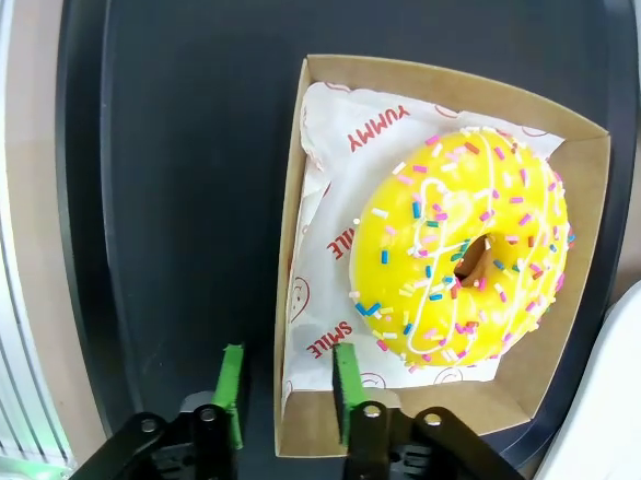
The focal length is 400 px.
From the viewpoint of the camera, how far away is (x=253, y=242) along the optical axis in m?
0.143

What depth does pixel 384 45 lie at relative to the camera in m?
0.127

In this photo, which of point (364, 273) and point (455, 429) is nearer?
point (455, 429)

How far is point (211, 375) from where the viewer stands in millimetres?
157

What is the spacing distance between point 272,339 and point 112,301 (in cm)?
6.7

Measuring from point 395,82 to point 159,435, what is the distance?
0.398ft

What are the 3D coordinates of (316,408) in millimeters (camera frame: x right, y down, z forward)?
(-1, 67, 149)

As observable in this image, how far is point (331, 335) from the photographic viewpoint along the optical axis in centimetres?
14.7

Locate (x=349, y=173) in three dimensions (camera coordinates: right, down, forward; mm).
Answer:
(10, -22, 129)

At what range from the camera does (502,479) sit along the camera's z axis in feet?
0.232

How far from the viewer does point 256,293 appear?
0.148 meters

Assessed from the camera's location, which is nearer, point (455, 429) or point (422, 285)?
point (455, 429)

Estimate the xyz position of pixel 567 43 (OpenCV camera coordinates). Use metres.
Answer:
(0.097, -0.077, 0.122)

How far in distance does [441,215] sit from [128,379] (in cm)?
14.3

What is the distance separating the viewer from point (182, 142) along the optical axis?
134 mm

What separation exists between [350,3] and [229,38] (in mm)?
45

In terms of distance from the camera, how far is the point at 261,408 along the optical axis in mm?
158

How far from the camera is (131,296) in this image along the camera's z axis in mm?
146

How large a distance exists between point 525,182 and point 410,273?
0.166 ft

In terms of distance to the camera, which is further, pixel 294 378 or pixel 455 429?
pixel 294 378

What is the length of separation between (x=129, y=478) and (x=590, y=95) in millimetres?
195
